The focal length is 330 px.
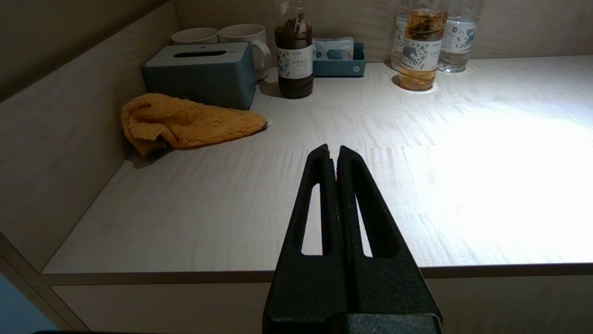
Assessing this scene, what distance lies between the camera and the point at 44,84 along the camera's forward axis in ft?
1.116

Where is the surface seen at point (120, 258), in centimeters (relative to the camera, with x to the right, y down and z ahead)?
(-18.1, 9.4, 33.9)

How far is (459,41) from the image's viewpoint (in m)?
0.620

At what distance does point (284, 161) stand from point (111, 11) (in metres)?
0.332

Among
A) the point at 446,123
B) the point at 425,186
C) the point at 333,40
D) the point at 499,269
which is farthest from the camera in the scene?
the point at 333,40

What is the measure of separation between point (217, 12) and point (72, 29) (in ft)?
1.033

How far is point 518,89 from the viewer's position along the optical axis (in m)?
0.582

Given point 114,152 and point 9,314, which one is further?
point 114,152

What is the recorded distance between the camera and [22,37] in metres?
0.333

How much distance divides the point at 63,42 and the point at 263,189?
0.952 feet

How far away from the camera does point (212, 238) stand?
1.155 feet

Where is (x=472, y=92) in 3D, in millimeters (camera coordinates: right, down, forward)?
(318, -134, 581)

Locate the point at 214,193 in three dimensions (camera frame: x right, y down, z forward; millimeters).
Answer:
(-101, 33, 408)

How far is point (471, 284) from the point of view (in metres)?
0.316

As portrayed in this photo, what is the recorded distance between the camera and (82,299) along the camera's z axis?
352 mm

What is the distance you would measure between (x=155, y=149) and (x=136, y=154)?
0.028 meters

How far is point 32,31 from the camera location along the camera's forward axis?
0.346 meters

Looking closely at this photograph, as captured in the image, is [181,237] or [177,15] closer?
[181,237]

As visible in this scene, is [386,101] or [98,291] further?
[386,101]

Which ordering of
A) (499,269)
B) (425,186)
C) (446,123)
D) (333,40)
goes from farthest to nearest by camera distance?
(333,40) > (446,123) > (425,186) > (499,269)

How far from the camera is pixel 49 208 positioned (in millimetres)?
344

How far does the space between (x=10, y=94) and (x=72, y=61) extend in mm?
89

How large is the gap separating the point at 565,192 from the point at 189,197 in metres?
0.445
